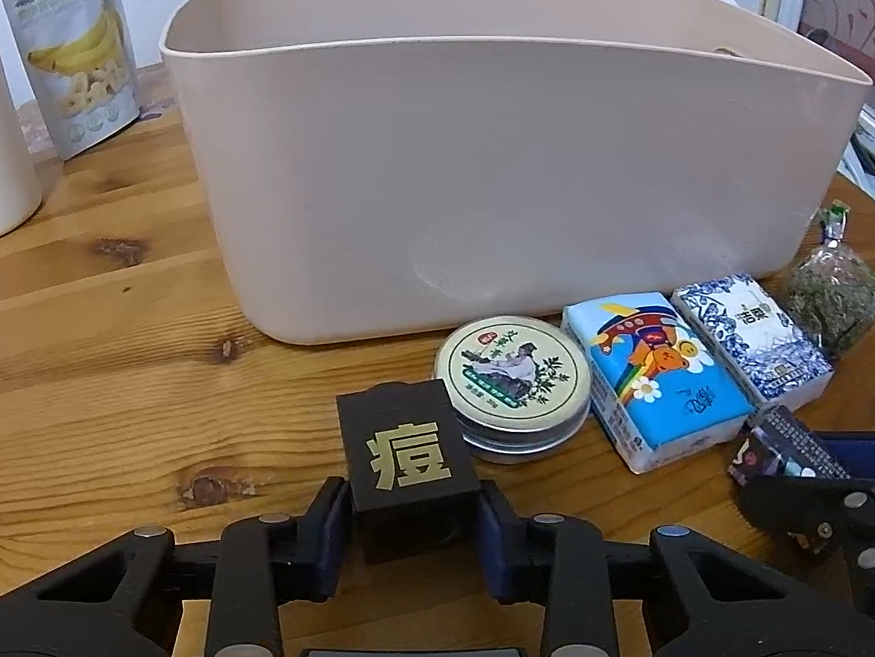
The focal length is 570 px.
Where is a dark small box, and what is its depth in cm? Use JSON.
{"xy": [407, 454], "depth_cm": 14.0}
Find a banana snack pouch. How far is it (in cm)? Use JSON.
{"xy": [67, 18], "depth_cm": 31.4}
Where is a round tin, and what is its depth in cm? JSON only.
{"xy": [513, 377], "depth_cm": 18.1}
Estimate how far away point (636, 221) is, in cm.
18.6
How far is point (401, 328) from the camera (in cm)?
21.0
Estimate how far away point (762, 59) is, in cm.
24.4
